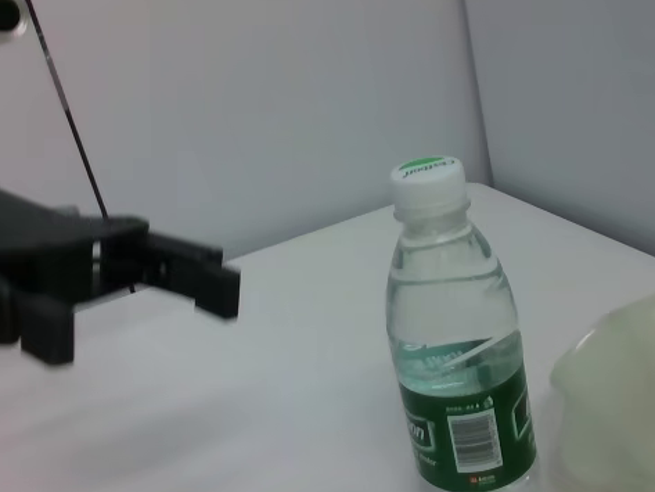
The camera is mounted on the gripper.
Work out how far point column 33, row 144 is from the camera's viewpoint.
72.8 centimetres.
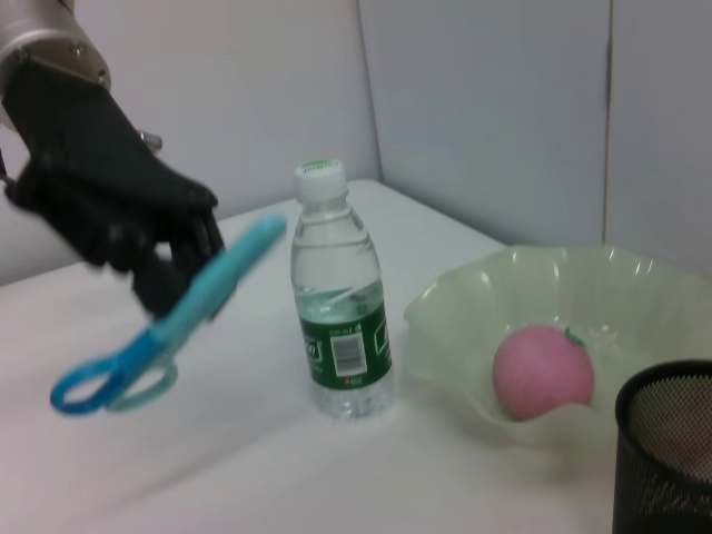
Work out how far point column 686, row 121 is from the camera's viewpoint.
47.8 centimetres.
